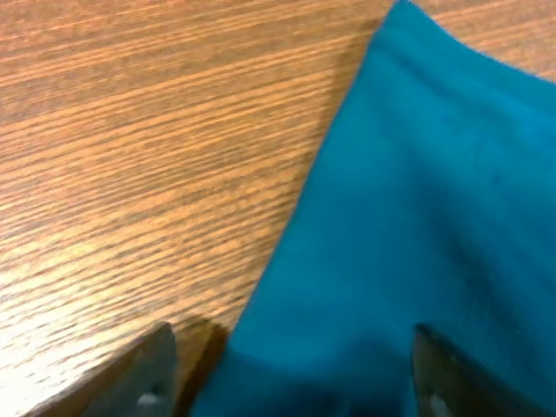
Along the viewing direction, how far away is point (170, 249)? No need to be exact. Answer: About 12 centimeters.
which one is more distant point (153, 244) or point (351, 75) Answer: Point (351, 75).
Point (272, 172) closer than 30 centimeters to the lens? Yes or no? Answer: Yes.
